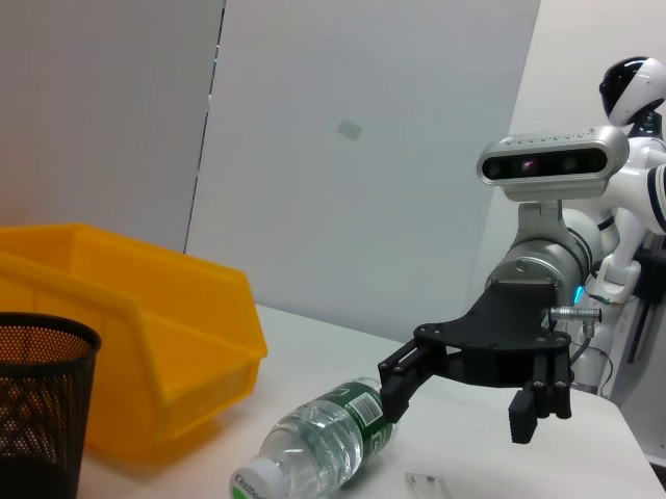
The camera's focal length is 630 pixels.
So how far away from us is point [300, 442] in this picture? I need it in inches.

Depth: 16.2 inches.

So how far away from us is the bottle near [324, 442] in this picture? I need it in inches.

Depth: 16.5 inches.

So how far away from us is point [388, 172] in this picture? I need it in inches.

Depth: 32.8 inches.

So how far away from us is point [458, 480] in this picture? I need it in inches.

Depth: 19.8 inches.

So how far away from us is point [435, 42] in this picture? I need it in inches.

Depth: 31.5 inches.

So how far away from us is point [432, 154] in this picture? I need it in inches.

Depth: 32.3 inches.

